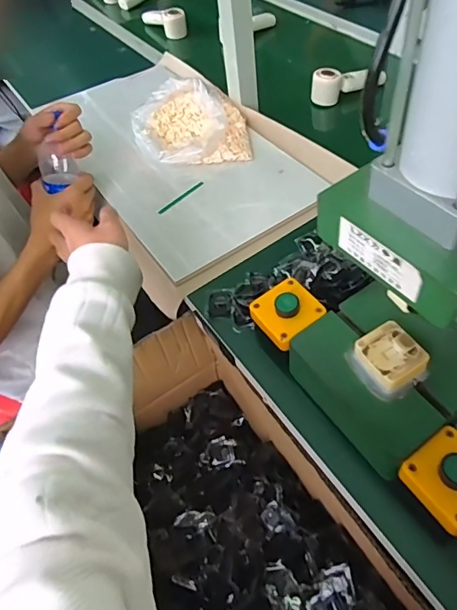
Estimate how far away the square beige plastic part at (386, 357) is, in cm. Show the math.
Edge pixels: (366, 334), (416, 383)
Real size ≈ 7.1 cm
Size in pixels = √((416 − 366)² + (383 − 334)²) = 70 px
Focal length ≈ 460 px
Depth = focal length × real size ÷ size in pixels = 460 × 7.1 ÷ 70 = 46.7 cm
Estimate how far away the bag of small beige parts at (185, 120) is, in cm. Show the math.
Edge pixels: (132, 120), (246, 121)
Real size ≈ 21.0 cm
Size in pixels = √((246 − 132)² + (121 − 120)²) = 114 px
Depth = focal length × real size ÷ size in pixels = 460 × 21.0 ÷ 114 = 84.7 cm
